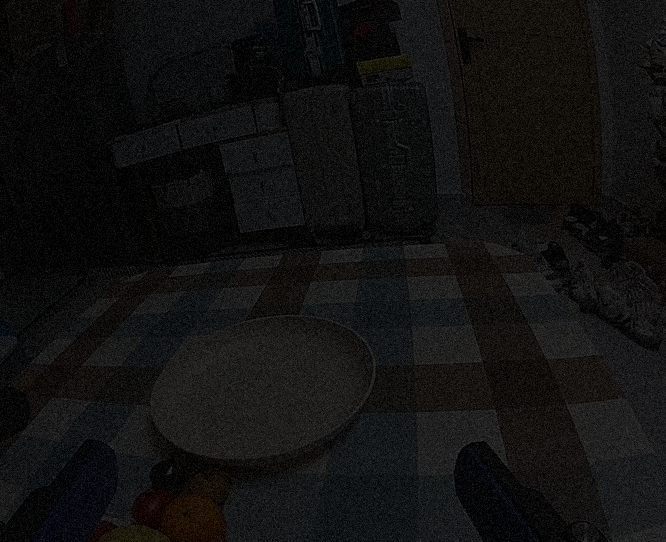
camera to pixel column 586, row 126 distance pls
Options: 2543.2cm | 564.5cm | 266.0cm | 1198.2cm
266.0cm
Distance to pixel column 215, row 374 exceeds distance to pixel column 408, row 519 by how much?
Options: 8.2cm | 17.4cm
17.4cm
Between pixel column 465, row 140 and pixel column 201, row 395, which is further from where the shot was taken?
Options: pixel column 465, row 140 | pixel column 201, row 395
pixel column 465, row 140
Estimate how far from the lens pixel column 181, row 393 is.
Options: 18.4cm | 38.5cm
38.5cm
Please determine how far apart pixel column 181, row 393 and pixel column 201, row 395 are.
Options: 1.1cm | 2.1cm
2.1cm
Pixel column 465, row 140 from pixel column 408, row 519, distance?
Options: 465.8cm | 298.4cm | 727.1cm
298.4cm
